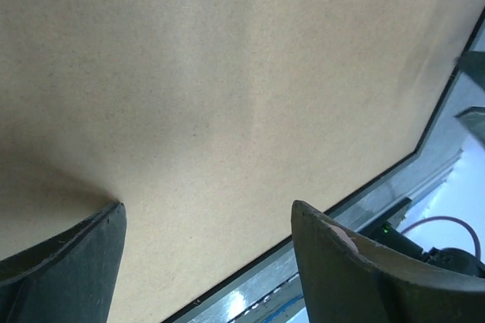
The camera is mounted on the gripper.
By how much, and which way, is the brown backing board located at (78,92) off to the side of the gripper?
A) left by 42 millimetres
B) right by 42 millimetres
A
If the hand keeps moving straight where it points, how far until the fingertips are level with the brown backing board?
11 millimetres
